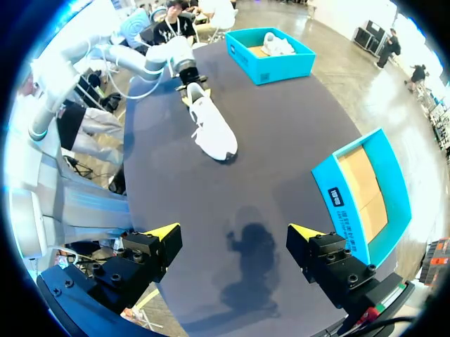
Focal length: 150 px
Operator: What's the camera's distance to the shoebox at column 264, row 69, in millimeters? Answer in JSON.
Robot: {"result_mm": 467}
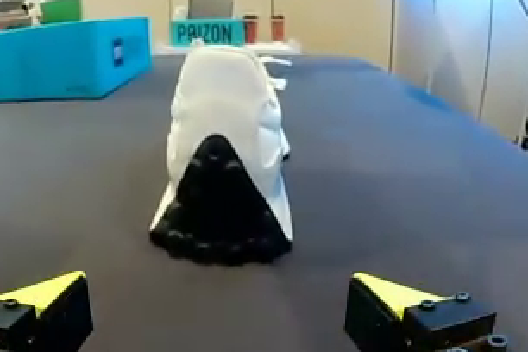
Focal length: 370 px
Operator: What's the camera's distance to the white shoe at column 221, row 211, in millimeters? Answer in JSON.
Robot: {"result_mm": 200}
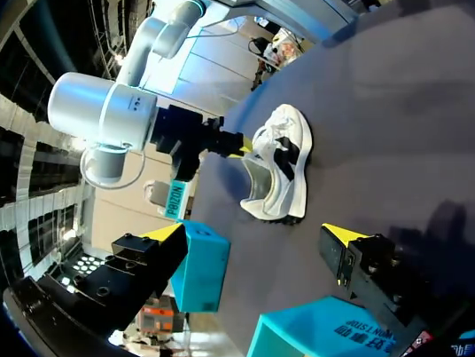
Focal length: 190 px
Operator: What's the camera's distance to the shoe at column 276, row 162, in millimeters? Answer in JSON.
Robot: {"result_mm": 358}
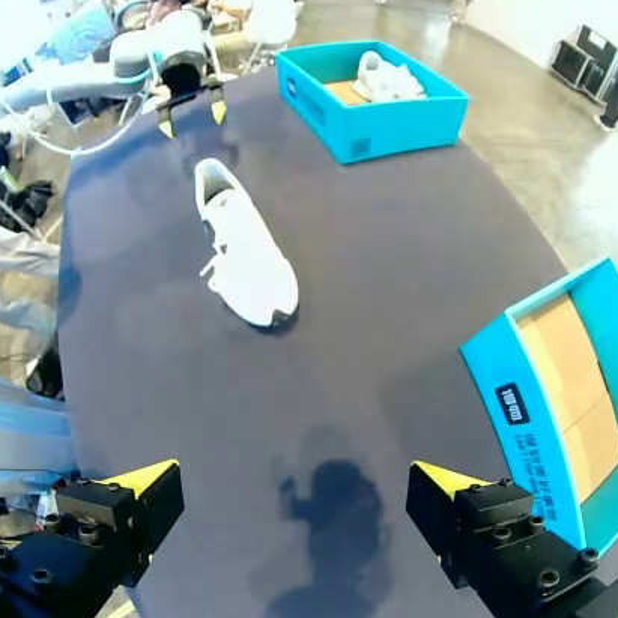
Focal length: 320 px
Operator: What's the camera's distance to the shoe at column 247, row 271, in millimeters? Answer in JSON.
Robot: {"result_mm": 408}
